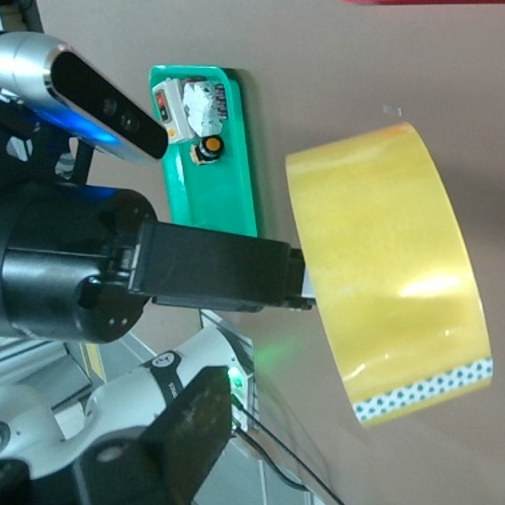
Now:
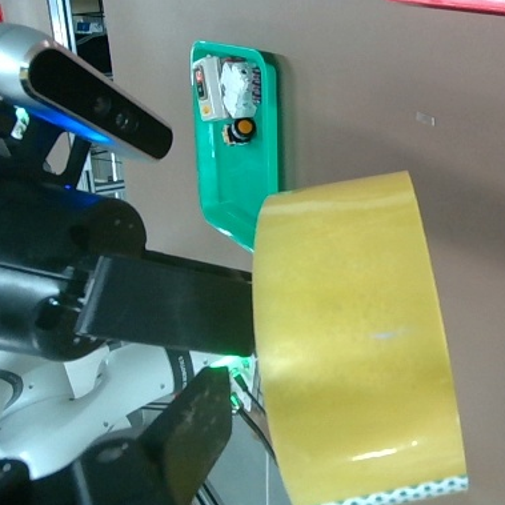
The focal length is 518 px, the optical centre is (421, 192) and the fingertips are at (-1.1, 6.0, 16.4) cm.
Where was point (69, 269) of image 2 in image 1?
[106, 248]
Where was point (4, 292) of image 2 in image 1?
[46, 276]
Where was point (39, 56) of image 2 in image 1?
[57, 59]
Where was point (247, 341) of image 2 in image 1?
[281, 291]
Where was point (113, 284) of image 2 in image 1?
[158, 244]
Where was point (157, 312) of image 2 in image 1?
[199, 269]
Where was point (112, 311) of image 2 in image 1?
[160, 268]
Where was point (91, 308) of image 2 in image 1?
[140, 268]
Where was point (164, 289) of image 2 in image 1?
[202, 248]
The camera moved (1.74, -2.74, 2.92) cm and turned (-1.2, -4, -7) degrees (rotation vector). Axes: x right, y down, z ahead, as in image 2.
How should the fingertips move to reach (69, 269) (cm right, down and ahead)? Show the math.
Same point in image 1: (106, 248)
Lens distortion: small
Corrected for the turn = (106, 248) rotated by (1.2, 4, 7) degrees = (150, 200)
Disparity in x = 150 - 69 = 81 px
Pixels from centre = 150 - 421 = -271 px
Depth = (focal length × move right - pixels from centre × move ahead) / disparity = (518 × 1.74 - (-271) × 2.92) / 81 = (901.32 - (-791.32)) / 81 = 1692.64 / 81 = 20.9 cm
Right of the camera ≈ -14.4 cm
Down from the camera ≈ 3.2 cm
From the fingertips = (right, down, depth) - fingertips = (-14.4, 3.2, 20.9) - (-1.1, 6.0, 16.4) = (-13.3, -2.8, 4.5) cm
Between the fingers? no
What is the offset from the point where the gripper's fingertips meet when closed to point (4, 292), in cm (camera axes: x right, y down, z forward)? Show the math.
Same point in image 1: (46, 276)
Lens distortion: small
Corrected for the turn = (46, 276) rotated by (1.2, 4, 7) degrees = (93, 219)
Disparity in x = 93 - 4 = 89 px
Pixels from centre = 93 - 421 = -328 px
Depth = (focal length × move right - pixels from centre × move ahead) / disparity = (518 × 1.74 - (-328) × 2.92) / 89 = (901.32 - (-957.76)) / 89 = 1859.08 / 89 = 20.9 cm
Right of the camera ≈ -17.1 cm
Down from the camera ≈ 4.1 cm
From the fingertips = (right, down, depth) - fingertips = (-17.1, 4.1, 20.9) - (-1.1, 6.0, 16.4) = (-16.0, -1.9, 4.5) cm
Between the fingers? no
